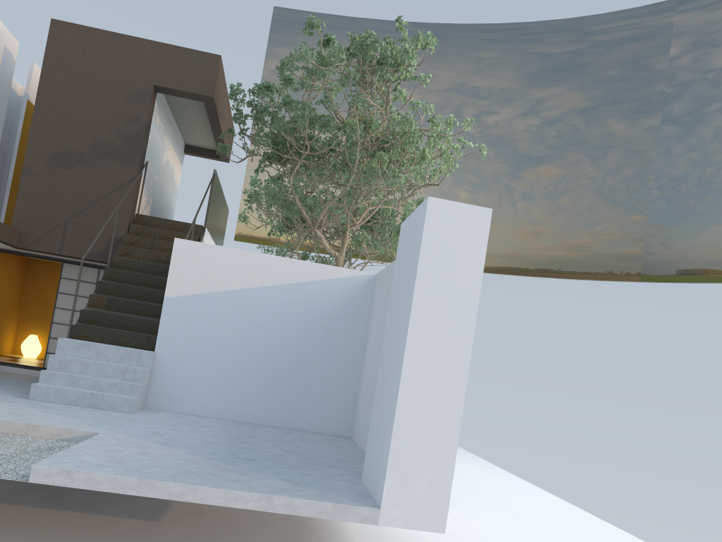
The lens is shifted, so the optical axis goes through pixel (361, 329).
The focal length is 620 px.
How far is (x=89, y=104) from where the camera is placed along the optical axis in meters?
10.1

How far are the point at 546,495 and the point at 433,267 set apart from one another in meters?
7.69

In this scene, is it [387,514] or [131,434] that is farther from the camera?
[131,434]

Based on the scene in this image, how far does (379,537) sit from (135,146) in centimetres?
746

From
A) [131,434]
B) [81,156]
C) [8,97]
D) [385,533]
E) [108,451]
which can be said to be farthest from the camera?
[8,97]

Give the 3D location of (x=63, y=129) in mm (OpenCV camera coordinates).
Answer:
(-4797, -3232, 10048)

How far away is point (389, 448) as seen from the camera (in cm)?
439

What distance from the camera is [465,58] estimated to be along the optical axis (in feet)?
72.6

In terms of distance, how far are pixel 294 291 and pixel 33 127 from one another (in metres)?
5.40

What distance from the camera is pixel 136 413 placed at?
24.0 ft

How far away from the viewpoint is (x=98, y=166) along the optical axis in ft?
33.1

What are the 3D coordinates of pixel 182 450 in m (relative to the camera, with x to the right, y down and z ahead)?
(-1.55, 1.05, 5.41)

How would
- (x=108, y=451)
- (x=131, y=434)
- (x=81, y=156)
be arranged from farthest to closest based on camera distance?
1. (x=81, y=156)
2. (x=131, y=434)
3. (x=108, y=451)

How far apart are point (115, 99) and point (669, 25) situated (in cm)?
1714

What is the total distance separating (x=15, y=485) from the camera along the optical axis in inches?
245

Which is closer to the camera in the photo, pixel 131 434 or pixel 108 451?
pixel 108 451

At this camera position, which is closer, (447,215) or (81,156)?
(447,215)

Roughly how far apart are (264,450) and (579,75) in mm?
19188

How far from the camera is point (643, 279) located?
18548 mm

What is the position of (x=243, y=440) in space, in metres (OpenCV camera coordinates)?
(-1.24, 1.17, 6.55)

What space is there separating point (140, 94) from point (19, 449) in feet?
23.6

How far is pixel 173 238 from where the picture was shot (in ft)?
33.6

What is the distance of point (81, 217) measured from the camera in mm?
10041
